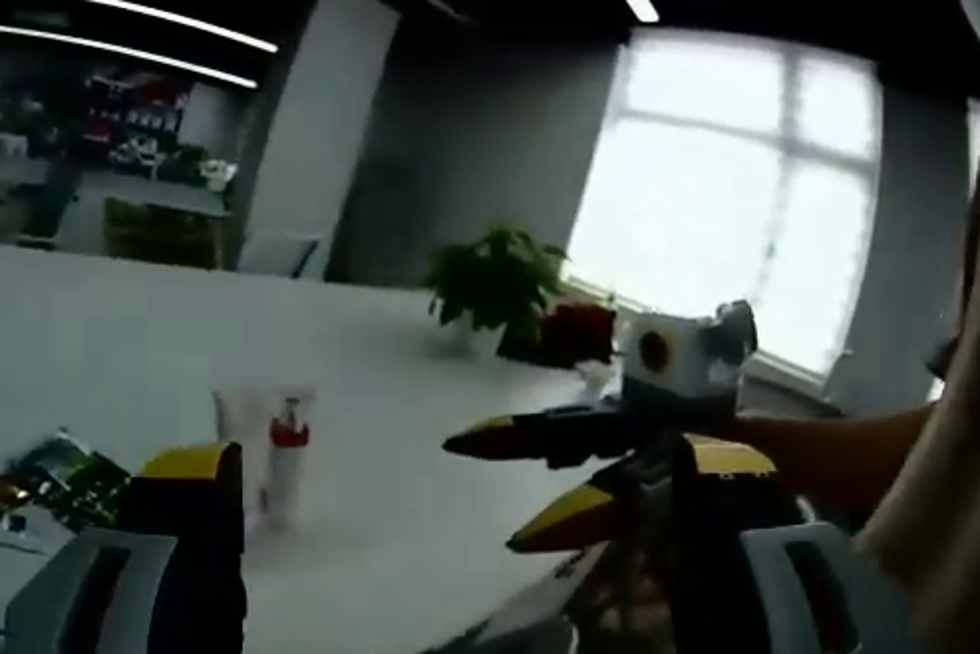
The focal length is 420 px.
The width of the potted plant near <491, 285> is 327 mm.
From where the picture was taken, the potted plant near <491, 285> is about 1083 mm away.
